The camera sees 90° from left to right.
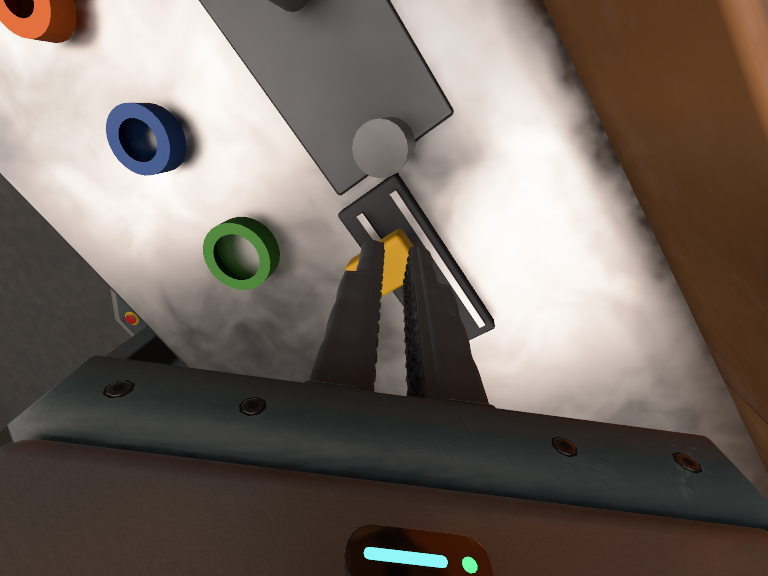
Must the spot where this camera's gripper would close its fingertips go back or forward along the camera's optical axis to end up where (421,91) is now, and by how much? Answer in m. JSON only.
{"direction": "forward", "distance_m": 0.067}

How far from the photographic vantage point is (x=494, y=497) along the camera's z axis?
2.41 inches

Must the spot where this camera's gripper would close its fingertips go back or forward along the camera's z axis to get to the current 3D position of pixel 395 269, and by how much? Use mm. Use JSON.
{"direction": "forward", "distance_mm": 75}

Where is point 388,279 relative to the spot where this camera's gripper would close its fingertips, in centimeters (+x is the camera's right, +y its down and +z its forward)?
(-0.2, 0.6, 7.9)

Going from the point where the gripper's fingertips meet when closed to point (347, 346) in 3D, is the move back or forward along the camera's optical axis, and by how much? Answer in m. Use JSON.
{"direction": "back", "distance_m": 0.097}

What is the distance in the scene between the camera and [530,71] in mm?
273

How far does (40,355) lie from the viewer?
175.8 centimetres

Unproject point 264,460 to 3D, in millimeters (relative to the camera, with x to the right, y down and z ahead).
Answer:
(-19, 27, 62)

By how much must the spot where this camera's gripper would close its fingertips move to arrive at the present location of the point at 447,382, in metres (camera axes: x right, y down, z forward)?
(0.011, 0.037, -0.106)

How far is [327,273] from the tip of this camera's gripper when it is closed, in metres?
0.167

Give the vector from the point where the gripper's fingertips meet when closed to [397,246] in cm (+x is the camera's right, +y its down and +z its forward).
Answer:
(0.4, -1.7, 6.7)

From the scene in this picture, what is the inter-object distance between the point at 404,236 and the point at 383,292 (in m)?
0.045

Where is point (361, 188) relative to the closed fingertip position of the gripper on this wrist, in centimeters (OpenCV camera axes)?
(-2.4, -7.1, 11.8)

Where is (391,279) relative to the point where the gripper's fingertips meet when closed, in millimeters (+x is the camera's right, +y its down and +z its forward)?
(0, 6, 79)

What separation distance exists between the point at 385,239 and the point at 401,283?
0.034m

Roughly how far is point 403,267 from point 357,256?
3.9 cm

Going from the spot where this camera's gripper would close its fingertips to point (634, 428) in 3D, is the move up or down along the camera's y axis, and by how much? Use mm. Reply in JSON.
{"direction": "down", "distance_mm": 42}

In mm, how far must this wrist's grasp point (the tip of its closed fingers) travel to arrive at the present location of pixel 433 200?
133

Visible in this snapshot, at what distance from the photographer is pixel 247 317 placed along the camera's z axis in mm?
401

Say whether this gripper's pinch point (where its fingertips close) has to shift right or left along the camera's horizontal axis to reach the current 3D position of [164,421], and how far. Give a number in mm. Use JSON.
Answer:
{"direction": "left", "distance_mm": 42}
